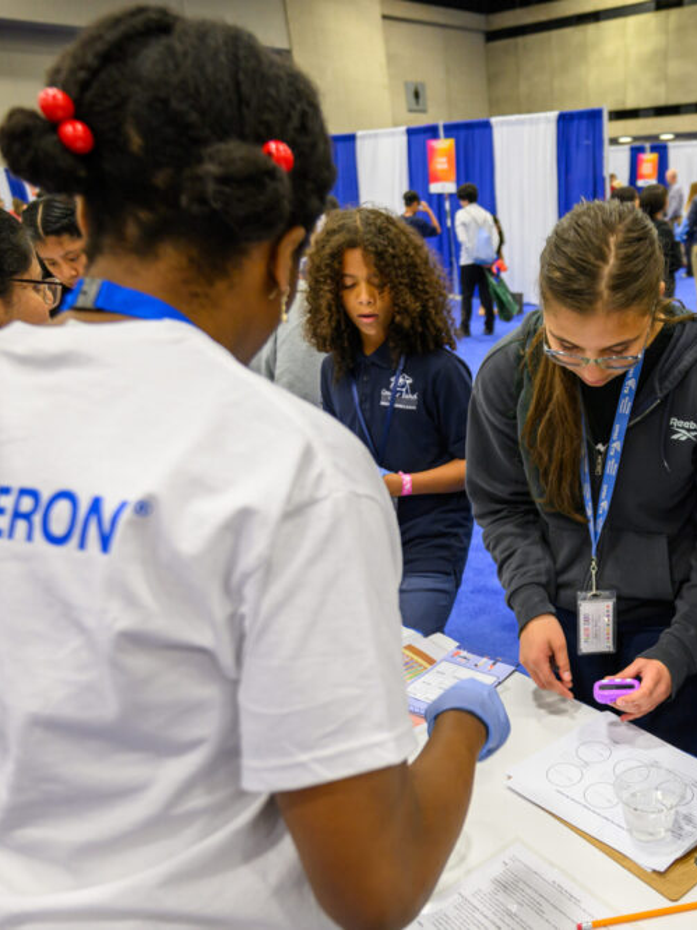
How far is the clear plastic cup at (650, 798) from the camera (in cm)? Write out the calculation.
Edge pixels: (650, 763), (650, 842)
Actual size ≈ 12.2 cm
Size in the image = 842 - 763 = 79 px
Focal length ≈ 730 px
Depth = focal length * actual size / size in the image = 730 * 12.2 / 79 = 112.7 cm
